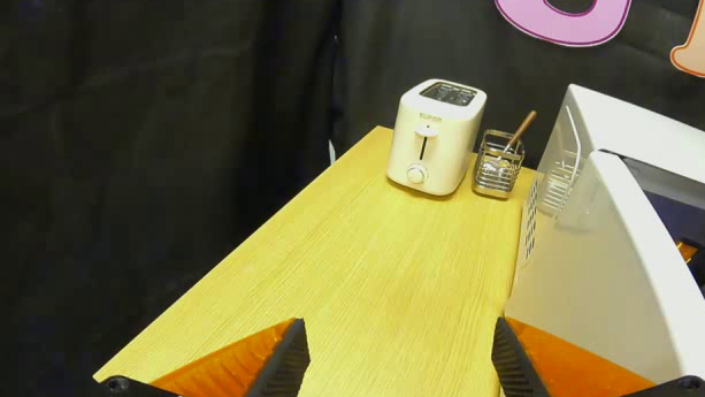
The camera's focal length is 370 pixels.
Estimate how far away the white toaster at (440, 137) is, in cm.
57.4
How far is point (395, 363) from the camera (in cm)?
30.7
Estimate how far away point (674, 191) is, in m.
0.26
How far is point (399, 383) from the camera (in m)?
0.29
